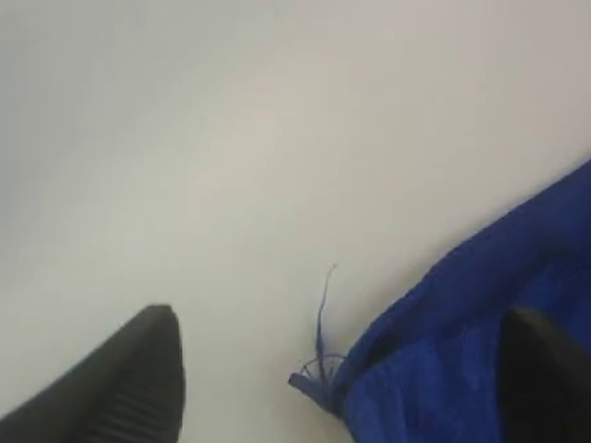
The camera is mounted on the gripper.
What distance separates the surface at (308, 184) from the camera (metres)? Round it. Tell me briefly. 0.28 metres from the camera.
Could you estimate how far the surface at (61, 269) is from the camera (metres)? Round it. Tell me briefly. 0.29 metres from the camera.
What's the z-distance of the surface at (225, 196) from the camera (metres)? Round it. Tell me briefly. Roughly 0.29 metres.
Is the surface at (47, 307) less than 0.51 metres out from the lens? Yes.
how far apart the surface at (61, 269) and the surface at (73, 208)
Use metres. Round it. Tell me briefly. 0.03 metres or so.
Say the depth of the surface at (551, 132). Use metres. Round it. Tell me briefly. That's 0.28 metres.
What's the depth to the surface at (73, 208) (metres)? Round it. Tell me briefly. About 0.30 metres from the camera.
